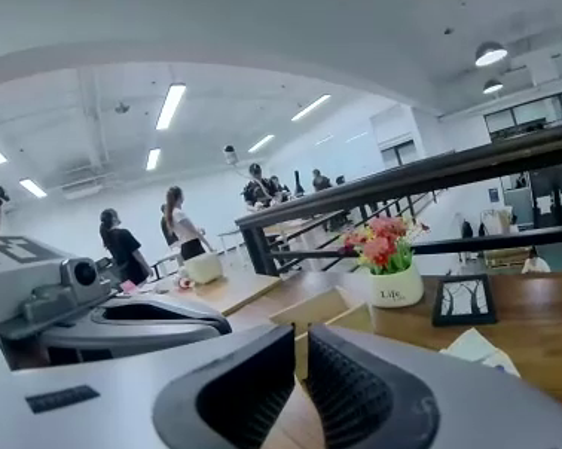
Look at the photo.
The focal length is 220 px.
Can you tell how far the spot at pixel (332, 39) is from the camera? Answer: ~199.0 cm
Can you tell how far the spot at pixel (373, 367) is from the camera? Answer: ~6.3 cm
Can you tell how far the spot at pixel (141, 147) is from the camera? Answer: ~483.6 cm
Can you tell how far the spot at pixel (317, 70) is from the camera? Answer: ~195.0 cm
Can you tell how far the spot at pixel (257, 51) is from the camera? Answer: ~148.5 cm
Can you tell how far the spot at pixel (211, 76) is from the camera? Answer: ~336.3 cm
